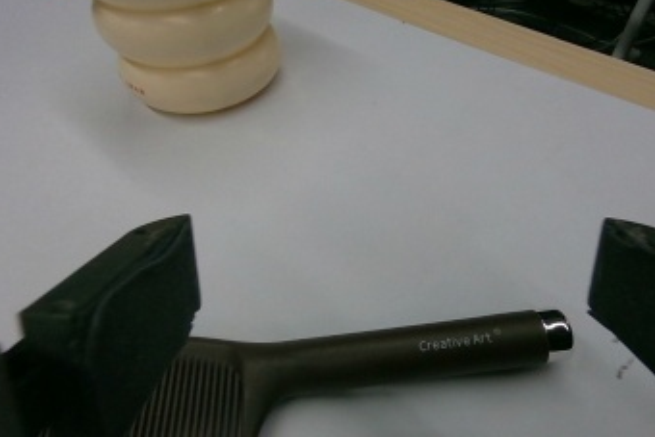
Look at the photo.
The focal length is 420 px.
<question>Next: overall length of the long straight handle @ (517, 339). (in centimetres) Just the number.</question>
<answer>10.0</answer>
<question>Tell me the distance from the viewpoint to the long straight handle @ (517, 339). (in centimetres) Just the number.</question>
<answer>14.2</answer>
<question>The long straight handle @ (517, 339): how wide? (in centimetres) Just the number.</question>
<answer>1.6</answer>
